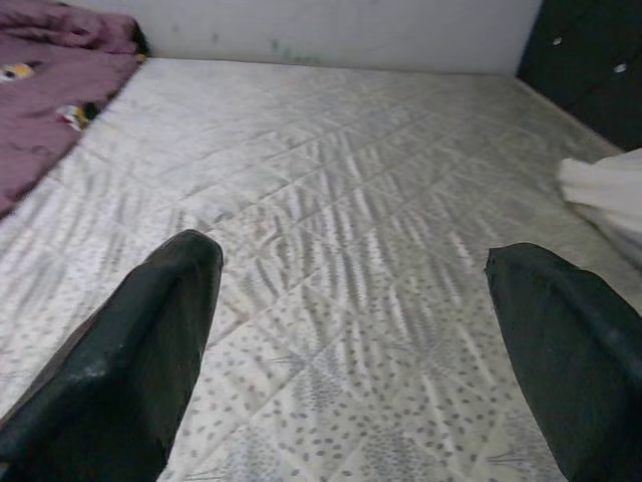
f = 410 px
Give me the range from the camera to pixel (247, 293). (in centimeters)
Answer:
about 56.5 centimeters
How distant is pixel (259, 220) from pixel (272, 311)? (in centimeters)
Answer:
about 20.1 centimeters
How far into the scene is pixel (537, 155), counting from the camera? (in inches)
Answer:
about 39.4 inches
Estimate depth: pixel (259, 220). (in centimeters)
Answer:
about 69.4 centimeters
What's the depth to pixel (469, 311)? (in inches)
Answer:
about 22.7 inches
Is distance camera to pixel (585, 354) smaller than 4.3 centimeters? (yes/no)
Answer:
no
